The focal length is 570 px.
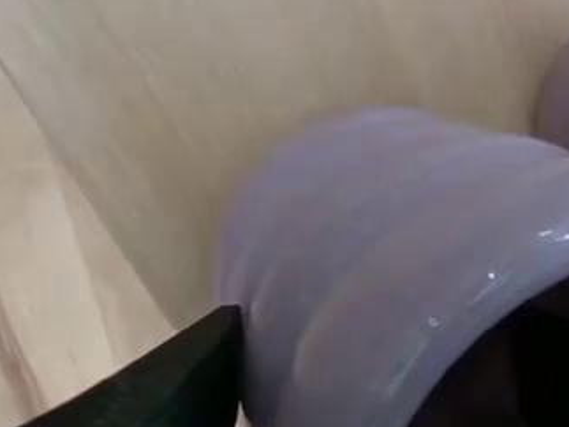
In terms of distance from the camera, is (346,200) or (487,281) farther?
(346,200)

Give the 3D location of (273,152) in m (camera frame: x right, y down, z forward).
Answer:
(-0.002, -0.016, 0.150)

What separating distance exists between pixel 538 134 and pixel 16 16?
14.4 centimetres

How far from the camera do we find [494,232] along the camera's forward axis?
0.228 ft

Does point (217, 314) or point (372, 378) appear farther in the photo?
point (217, 314)

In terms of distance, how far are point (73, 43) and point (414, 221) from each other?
0.330 ft

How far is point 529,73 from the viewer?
16.8 centimetres

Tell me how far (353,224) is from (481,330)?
1.19 inches

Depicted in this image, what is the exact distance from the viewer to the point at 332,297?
8.1 centimetres

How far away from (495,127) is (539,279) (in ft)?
0.374

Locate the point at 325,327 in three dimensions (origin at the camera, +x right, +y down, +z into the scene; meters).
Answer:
(0.006, 0.016, 0.078)

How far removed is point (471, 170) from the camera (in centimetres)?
8.4

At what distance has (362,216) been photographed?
0.298ft

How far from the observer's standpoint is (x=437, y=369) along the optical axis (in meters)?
0.065

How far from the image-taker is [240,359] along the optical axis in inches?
3.88

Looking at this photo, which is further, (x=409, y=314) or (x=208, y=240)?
(x=208, y=240)

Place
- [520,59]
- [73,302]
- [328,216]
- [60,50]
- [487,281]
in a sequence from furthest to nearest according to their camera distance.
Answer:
1. [73,302]
2. [520,59]
3. [60,50]
4. [328,216]
5. [487,281]

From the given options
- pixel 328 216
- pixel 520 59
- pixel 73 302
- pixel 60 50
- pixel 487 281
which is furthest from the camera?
pixel 73 302

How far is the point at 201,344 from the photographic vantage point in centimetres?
8.6

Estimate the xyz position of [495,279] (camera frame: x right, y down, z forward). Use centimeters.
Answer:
(2.5, 0.8, 6.5)

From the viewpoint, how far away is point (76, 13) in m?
0.140

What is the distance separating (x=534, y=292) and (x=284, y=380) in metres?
0.038

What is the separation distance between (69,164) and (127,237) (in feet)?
0.076
